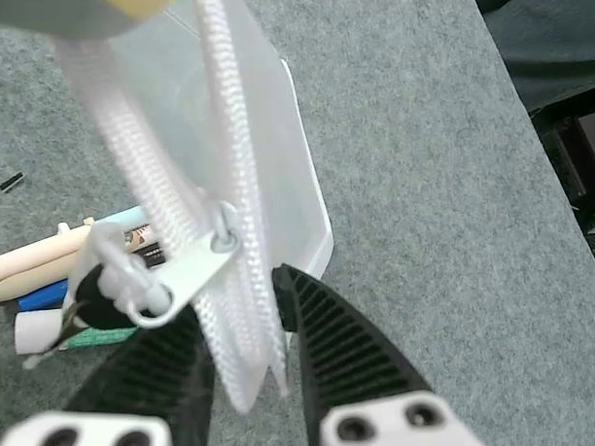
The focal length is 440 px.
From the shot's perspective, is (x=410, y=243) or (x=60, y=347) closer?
(x=60, y=347)

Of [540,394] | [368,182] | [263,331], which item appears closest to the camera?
[263,331]

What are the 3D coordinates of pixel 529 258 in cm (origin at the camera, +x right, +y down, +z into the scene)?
(20.0, 3.1, 38.7)

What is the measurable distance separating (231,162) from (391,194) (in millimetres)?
251

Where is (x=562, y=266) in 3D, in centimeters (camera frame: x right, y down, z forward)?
(23.9, 3.9, 40.5)

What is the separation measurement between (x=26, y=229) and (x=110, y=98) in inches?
6.79

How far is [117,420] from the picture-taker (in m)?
0.07

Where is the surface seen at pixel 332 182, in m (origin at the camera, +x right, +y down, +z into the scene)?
(0.024, -0.028, 0.306)

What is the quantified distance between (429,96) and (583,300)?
23.9cm

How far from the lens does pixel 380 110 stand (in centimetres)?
33.5

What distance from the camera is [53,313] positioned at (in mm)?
210

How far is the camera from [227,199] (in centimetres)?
9.5

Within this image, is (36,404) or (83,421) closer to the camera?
(83,421)

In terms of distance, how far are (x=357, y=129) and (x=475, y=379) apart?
0.685 feet

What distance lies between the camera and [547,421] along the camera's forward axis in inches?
14.54

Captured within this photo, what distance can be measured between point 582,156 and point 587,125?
8.8cm

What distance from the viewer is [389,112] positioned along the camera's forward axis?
0.34m

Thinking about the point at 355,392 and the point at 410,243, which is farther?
the point at 410,243

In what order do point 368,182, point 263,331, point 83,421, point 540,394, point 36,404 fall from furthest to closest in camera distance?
1. point 540,394
2. point 368,182
3. point 36,404
4. point 263,331
5. point 83,421

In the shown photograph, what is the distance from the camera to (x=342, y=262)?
301mm

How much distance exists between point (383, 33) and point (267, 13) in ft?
0.32

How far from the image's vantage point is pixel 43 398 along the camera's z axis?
215 millimetres

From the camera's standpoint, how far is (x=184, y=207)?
92mm
